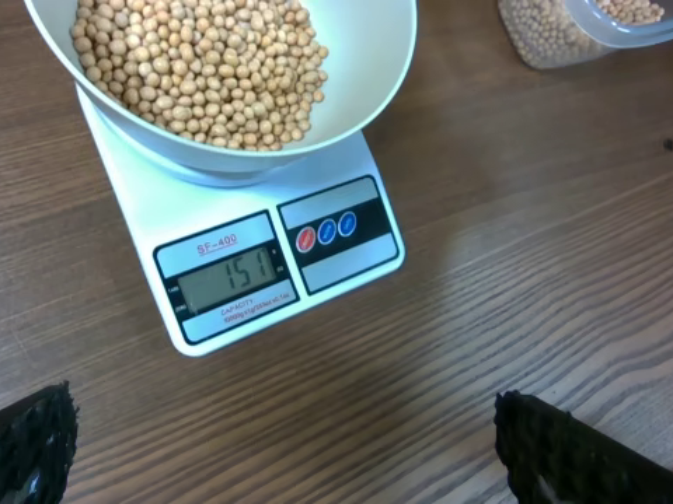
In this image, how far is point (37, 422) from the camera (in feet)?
0.255

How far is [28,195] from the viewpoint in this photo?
0.750ft

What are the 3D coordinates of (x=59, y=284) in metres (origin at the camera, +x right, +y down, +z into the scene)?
(-0.146, 0.017, 0.227)

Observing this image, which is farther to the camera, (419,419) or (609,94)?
(609,94)

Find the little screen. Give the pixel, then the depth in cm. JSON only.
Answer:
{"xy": [232, 284], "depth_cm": 24.6}

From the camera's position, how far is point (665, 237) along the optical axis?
416 millimetres

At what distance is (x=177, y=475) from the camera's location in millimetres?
234

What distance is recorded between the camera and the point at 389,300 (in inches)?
11.86

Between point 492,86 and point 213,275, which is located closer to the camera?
point 213,275

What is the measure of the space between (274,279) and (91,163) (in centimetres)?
12.1

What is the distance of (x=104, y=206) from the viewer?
242 mm

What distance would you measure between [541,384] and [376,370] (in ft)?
0.432

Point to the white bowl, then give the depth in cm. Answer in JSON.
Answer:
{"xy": [366, 97], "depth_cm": 22.0}

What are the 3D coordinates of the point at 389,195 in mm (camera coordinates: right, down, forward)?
(35, -39, 316)

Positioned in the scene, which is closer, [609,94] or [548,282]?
[548,282]

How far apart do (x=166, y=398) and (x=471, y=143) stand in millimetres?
276

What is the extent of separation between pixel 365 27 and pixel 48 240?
203 mm

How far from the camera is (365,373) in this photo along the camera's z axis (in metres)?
0.285

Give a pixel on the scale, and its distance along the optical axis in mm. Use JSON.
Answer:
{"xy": [267, 196], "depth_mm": 257}

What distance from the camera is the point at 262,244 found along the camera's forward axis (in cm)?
25.5
